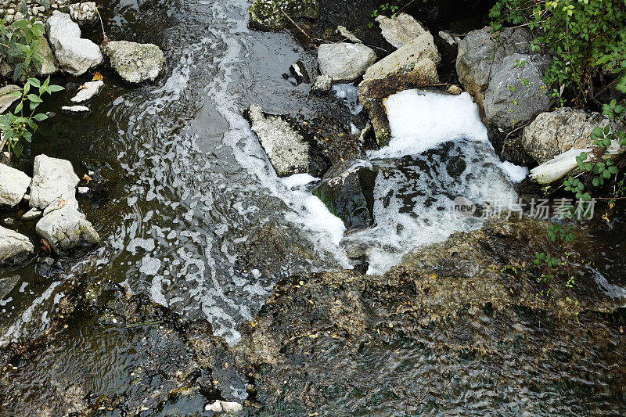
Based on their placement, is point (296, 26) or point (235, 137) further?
point (296, 26)

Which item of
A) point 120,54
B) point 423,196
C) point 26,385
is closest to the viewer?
point 26,385

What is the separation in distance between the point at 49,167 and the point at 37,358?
8.68ft

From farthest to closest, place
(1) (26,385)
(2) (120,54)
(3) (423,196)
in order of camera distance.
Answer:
(2) (120,54) → (3) (423,196) → (1) (26,385)

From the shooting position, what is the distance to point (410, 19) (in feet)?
26.9

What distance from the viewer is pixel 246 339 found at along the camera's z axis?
4555 millimetres

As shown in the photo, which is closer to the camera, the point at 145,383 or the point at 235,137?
the point at 145,383

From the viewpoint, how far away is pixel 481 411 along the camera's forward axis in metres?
3.92

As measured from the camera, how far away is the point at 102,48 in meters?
7.57

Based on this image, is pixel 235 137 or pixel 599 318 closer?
pixel 599 318

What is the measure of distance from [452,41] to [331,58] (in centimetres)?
226

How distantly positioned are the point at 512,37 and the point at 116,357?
710cm

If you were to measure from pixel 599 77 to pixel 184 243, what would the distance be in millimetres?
5873

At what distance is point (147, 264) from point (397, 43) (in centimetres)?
578

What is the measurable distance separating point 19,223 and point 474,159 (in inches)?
247

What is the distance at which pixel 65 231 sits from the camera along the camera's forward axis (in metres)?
5.08

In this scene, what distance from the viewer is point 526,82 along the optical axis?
5914 millimetres

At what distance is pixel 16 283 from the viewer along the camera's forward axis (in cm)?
492

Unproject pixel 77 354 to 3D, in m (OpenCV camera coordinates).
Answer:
(-2.42, 1.51, 4.39)

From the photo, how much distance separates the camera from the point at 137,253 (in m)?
5.29

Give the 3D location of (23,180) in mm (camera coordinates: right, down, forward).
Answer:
(-3839, -374, 5660)

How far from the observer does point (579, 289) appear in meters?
4.77

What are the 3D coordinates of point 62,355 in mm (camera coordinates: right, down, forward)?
(-2570, 1513, 4383)
